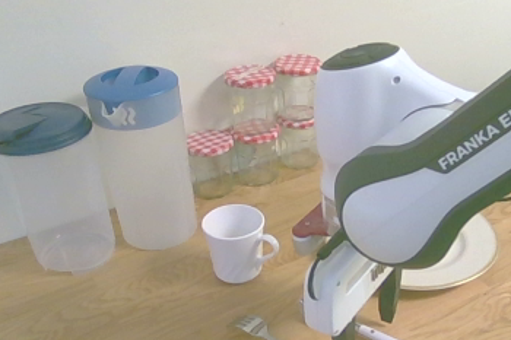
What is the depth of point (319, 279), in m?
0.538
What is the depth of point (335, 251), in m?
0.550
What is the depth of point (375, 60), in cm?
46.5
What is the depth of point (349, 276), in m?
0.558
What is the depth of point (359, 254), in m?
0.563
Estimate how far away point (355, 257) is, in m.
0.558
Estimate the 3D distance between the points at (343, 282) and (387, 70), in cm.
19.7
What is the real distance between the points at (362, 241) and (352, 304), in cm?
16.5
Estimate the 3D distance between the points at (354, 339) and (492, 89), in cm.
34.8
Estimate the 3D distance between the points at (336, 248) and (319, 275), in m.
0.032
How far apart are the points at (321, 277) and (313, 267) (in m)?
0.018
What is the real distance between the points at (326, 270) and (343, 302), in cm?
4.3
